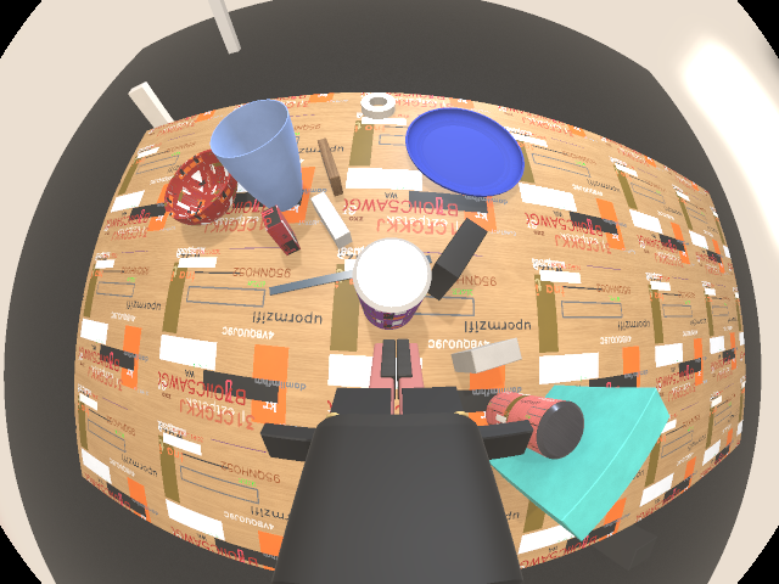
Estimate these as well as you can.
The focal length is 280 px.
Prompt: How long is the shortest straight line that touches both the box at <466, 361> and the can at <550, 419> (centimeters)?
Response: 4 cm

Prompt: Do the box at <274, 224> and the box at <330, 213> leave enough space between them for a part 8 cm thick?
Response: nope

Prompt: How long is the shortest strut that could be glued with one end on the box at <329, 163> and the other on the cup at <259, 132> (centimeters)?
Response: 3 cm

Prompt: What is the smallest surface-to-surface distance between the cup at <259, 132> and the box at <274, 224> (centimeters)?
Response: 3 cm

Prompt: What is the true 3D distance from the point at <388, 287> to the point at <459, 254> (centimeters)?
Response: 8 cm

